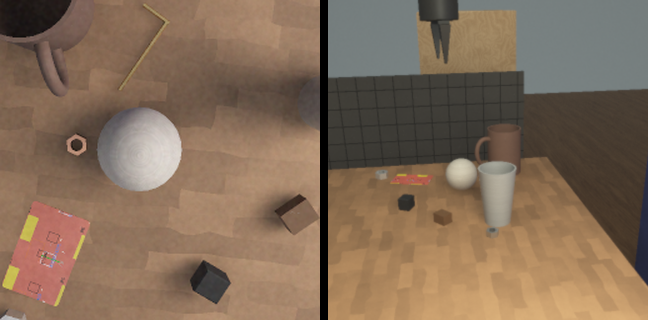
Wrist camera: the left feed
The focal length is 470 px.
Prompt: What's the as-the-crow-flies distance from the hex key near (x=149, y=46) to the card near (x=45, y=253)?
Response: 8.0 inches

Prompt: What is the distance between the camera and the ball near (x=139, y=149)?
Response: 13.3 inches

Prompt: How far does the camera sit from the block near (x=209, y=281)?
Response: 15.8 inches

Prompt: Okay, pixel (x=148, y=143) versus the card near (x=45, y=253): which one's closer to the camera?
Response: pixel (x=148, y=143)

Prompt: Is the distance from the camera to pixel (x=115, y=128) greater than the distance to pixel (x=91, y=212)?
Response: no

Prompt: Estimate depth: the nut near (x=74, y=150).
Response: 15.5 inches

